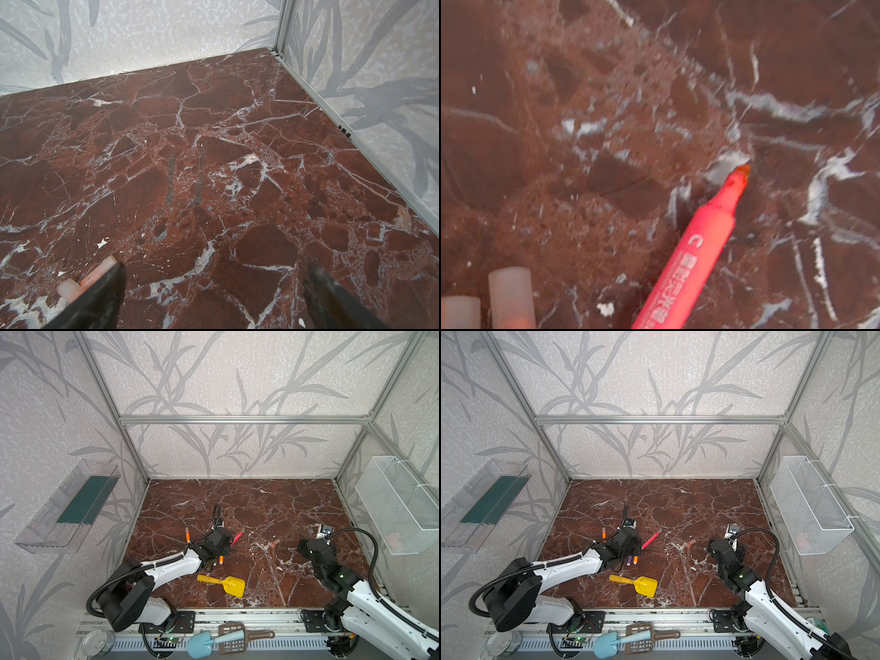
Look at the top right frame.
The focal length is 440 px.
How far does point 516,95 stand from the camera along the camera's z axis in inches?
7.26

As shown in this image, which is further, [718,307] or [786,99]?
[786,99]

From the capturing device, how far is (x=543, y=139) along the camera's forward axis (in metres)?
0.181

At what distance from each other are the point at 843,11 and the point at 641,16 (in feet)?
0.345

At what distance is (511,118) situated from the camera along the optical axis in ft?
0.590

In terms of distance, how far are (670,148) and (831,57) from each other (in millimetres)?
97

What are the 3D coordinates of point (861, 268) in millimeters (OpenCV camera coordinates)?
(81, 42, 205)

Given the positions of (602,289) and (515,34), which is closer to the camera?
(602,289)

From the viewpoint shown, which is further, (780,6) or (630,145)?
(780,6)

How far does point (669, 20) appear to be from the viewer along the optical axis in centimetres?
22.3

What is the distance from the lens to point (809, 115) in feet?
0.746

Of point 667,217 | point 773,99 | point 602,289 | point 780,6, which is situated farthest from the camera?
point 780,6

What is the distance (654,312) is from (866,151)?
0.129 metres

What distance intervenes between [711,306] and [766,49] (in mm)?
120

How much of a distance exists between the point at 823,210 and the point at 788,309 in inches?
1.79

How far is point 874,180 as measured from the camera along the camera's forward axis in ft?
0.738

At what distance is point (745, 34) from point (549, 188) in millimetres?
120

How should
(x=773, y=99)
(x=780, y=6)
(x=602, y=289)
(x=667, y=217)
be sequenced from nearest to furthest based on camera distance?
(x=602, y=289), (x=667, y=217), (x=773, y=99), (x=780, y=6)

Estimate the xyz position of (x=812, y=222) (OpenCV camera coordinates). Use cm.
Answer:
(6.1, 2.5, 20.6)

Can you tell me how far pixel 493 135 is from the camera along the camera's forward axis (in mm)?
174

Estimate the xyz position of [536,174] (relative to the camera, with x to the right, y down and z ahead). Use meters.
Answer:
(-0.051, 0.004, 0.174)

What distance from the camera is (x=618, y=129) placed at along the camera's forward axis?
7.62 inches

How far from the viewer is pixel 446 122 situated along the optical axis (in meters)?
0.170
